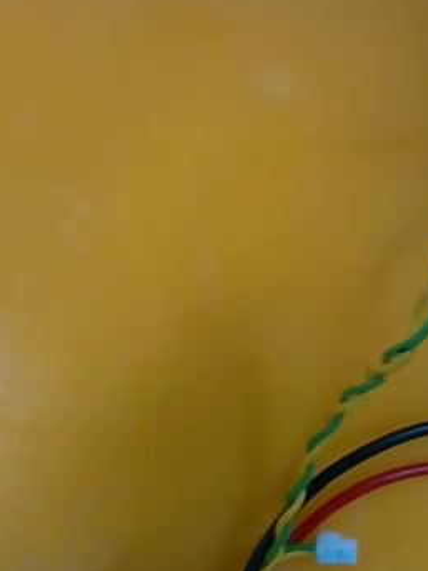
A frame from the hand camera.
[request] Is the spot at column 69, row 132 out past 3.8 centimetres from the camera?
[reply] yes
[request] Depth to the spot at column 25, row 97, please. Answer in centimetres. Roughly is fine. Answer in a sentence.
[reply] Seen from the camera, the spot at column 25, row 97 lies at a depth of 8 centimetres.
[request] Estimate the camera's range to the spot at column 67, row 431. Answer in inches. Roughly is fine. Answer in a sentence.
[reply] Seen from the camera, the spot at column 67, row 431 lies at a depth of 4 inches.
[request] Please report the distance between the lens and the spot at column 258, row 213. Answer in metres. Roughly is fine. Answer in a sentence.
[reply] Relative to the camera, the spot at column 258, row 213 sits at a depth of 0.09 metres.
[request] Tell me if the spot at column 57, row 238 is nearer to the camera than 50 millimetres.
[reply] no
